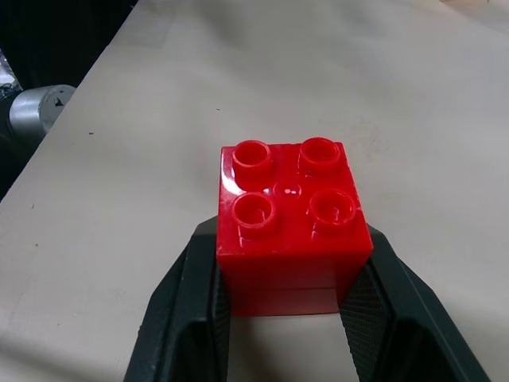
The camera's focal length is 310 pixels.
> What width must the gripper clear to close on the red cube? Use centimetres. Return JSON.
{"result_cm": 3}
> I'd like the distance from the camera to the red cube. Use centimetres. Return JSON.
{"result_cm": 6}
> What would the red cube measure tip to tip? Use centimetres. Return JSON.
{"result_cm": 4}
